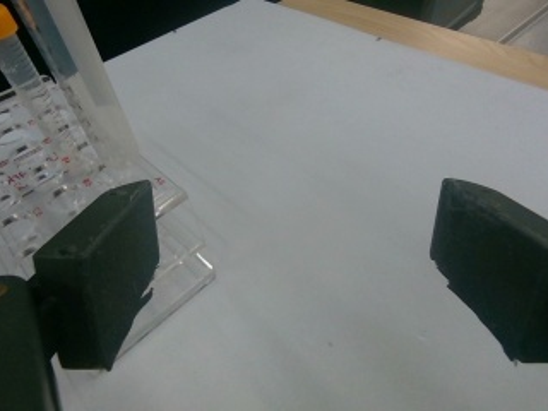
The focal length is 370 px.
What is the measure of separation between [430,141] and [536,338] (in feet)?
0.751

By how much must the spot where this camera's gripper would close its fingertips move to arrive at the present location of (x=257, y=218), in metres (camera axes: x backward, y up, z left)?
(-0.129, -0.002, 0.018)

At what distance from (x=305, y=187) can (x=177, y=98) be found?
16.4cm

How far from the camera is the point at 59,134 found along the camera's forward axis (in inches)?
7.70

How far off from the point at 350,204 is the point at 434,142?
0.090m

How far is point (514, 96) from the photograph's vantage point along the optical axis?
30.8cm

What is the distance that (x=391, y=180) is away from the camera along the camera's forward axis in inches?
10.05

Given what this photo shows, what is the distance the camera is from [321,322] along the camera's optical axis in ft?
0.632

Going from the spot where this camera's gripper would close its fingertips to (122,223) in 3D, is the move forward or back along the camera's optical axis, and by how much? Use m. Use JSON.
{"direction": "back", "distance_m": 0.034}

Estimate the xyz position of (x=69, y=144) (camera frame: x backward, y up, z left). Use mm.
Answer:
(-190, 31, 106)

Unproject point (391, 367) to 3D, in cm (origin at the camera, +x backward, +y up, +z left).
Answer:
(-17.6, -7.6, -5.5)

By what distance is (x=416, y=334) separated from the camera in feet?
0.607

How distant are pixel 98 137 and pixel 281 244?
118 mm

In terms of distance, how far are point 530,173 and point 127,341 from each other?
0.270 metres

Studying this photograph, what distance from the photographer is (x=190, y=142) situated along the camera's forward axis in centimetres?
29.8

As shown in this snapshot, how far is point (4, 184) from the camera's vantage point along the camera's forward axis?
17.7 centimetres

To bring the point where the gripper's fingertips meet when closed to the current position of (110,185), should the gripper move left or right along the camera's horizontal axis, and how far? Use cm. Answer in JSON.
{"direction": "left", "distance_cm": 8.2}

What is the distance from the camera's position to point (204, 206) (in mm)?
252

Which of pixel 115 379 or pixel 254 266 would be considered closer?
pixel 115 379

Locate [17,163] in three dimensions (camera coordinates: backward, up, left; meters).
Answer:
(-0.186, 0.021, 0.130)

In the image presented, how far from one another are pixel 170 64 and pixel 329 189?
0.780 feet

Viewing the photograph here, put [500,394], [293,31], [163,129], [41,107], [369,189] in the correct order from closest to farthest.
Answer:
[500,394] → [41,107] → [369,189] → [163,129] → [293,31]

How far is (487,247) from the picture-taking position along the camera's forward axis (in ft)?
0.262

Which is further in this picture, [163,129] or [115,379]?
[163,129]

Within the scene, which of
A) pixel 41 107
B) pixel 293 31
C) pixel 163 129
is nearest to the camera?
pixel 41 107

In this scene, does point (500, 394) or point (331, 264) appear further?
point (331, 264)

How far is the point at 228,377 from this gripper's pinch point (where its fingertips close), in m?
0.104
